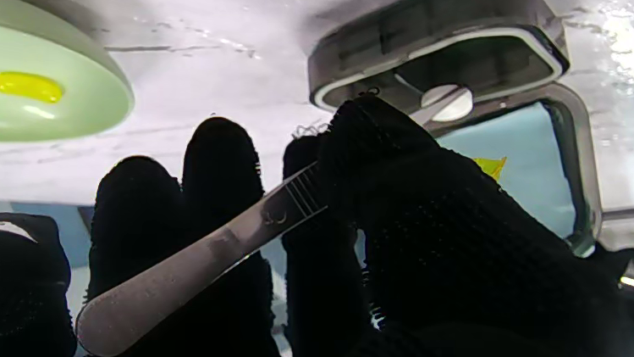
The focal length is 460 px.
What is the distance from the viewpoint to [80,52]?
0.388 ft

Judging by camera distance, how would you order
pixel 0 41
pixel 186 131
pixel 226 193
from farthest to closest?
pixel 186 131, pixel 0 41, pixel 226 193

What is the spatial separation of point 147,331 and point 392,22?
0.113m

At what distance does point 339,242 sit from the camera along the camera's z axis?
11.8cm

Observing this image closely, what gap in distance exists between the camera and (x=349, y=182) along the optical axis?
0.081 m

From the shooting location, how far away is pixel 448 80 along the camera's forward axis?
16.9cm

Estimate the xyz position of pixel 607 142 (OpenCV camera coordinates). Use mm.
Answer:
(186, -22, 333)

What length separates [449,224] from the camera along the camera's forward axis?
0.067 meters

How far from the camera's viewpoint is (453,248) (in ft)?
0.214

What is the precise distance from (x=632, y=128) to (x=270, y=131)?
0.218 m

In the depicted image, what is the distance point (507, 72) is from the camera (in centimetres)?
16.9

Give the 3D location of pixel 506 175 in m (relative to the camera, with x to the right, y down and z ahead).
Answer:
(0.072, 0.000, 0.193)

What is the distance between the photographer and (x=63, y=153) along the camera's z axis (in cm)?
25.6

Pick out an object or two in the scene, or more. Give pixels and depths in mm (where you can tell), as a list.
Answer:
- pill box [444,33]: 139 mm
- round white pill [451,103]

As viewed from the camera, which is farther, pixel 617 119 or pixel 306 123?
pixel 617 119

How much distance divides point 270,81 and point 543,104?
102 mm

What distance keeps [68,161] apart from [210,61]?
0.160 metres

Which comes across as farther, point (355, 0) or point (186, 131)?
point (186, 131)
